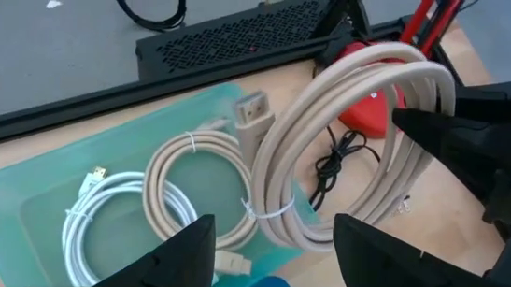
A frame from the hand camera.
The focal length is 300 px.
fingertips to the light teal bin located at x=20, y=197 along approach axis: 0.166 m.
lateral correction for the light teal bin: Left.
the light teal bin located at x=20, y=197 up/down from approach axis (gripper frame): Down by 0.068 m.
